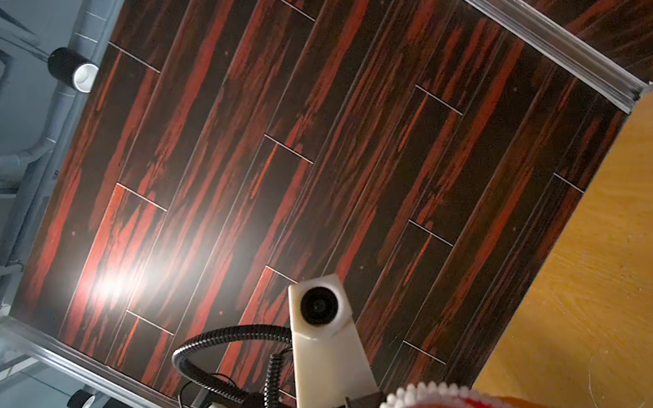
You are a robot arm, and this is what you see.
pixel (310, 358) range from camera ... 0.207 metres
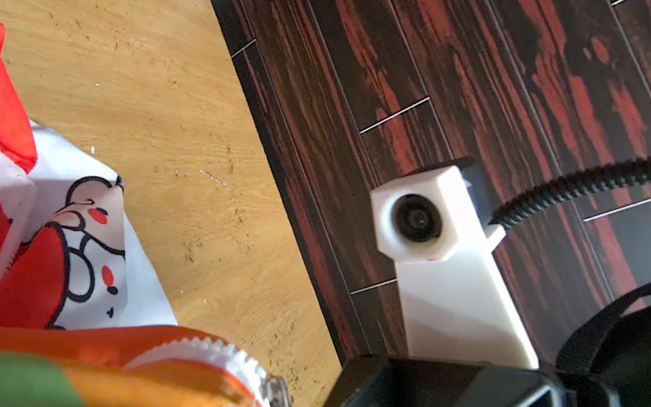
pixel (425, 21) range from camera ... 0.649 metres
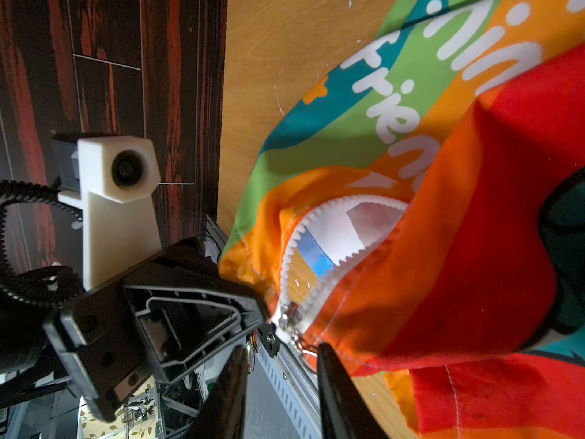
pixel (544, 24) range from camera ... 0.107 metres
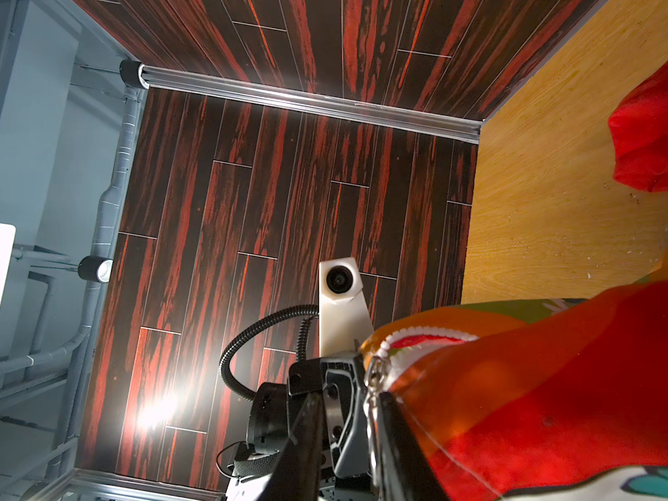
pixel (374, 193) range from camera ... 0.793 metres
